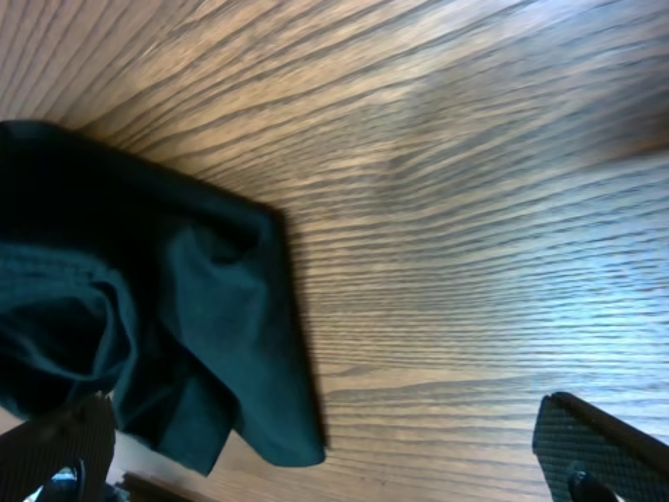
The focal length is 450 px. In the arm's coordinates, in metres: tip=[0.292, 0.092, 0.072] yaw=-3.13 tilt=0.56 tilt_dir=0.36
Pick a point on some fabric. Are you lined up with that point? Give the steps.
Fabric: at (85, 274)
Where the gripper would land: (449, 231)
Gap right in the image: about -0.130 m
Gap up in the image: about -0.032 m
Image right, in the arm's axes = (cos(yaw), sin(yaw)) = (cos(-3.13), sin(-3.13)) = (-1.000, -0.012)
Image up, in the arm's axes = (-sin(yaw), cos(yaw)) = (0.012, -1.000)
Move = gap right * image right + gap up * image up = -0.130 * (-1.000, -0.012) + (-0.032) * (0.012, -1.000) = (0.130, 0.034) m
New position = tip + move = (0.292, 0.092) + (0.130, 0.034) = (0.422, 0.126) m
Length of the move = sqrt(0.130^2 + 0.034^2) = 0.134 m
Lined up (within 0.02 m)? 0.134 >= 0.02, so no
